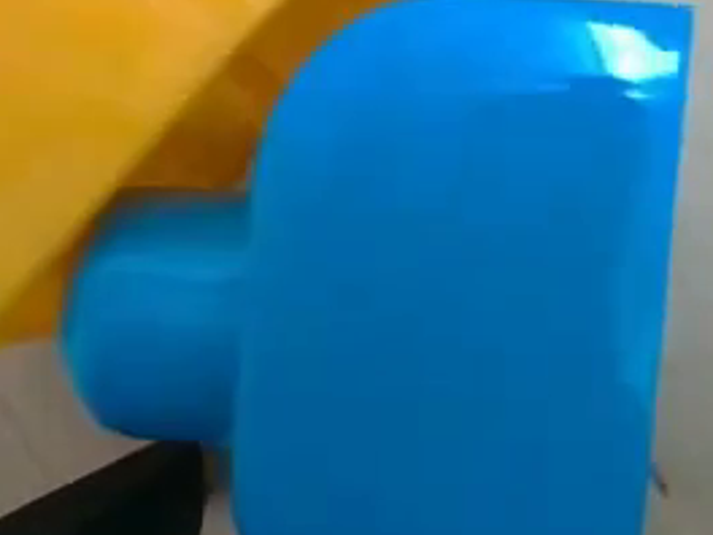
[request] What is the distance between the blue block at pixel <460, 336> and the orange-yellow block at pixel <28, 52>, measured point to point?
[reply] 4.4 centimetres
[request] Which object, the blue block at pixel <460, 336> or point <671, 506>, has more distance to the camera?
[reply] point <671, 506>
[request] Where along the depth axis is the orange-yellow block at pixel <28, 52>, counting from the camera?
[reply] 7.7 centimetres
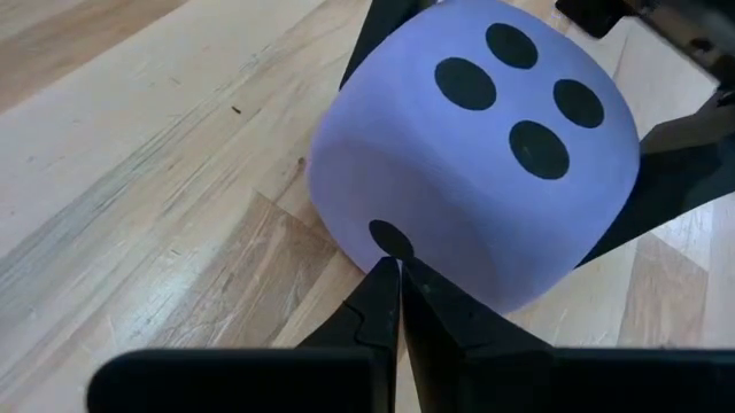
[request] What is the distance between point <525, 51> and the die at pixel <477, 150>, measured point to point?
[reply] 4.1 centimetres
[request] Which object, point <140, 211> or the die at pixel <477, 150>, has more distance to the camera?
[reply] point <140, 211>
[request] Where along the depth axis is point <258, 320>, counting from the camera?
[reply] 13.3 centimetres
